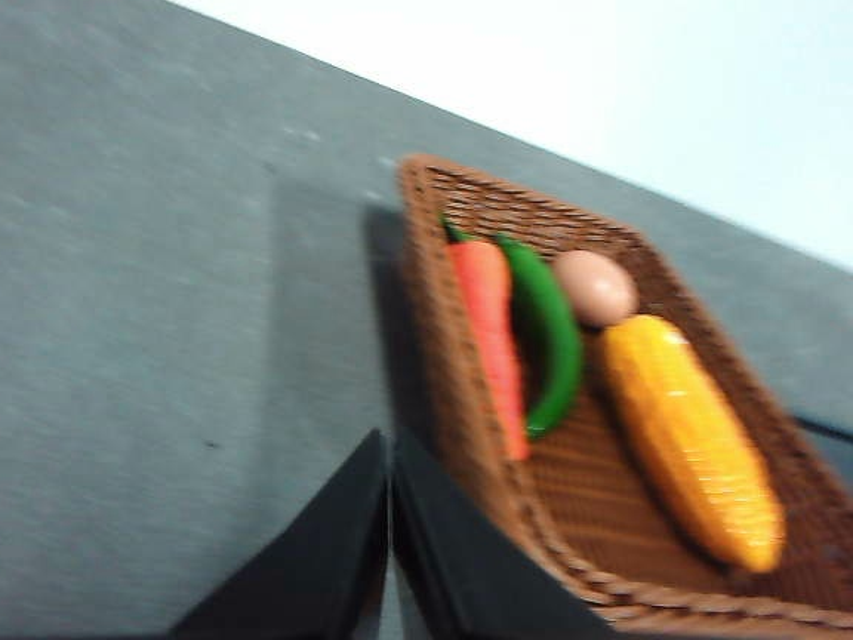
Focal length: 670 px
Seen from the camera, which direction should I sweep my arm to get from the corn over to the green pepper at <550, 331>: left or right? left
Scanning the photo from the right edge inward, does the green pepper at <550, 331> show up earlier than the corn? no
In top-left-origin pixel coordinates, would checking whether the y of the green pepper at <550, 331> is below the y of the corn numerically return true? yes
